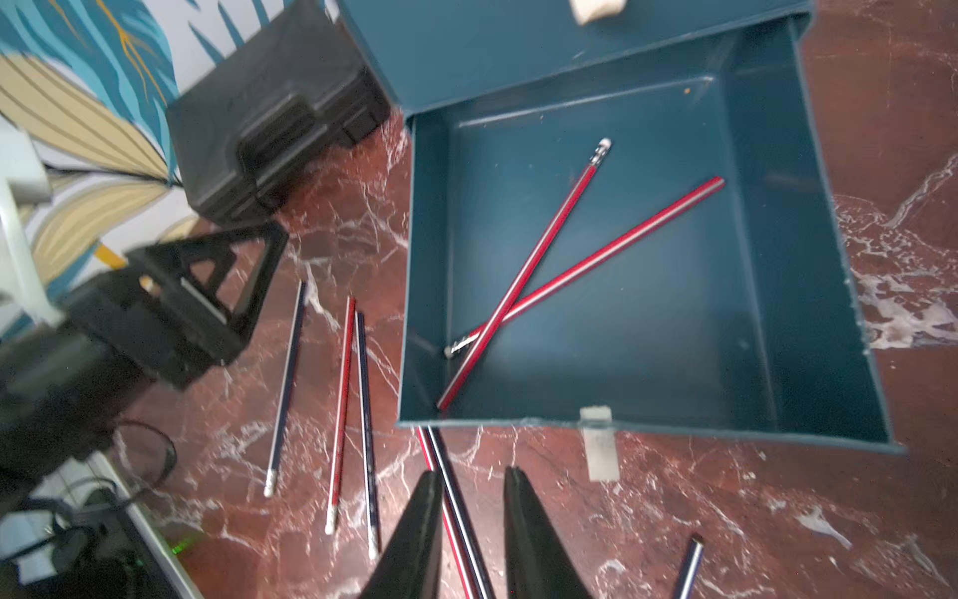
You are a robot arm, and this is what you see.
Query: How much approach distance remains between the fingertips and the dark pencil at 440,455? Use inches.
Result: Approx. 4.8 inches
Query: Is the dark pencil at 440,455 found on the right side of the jaws from the camera's view? Yes or no?
Result: No
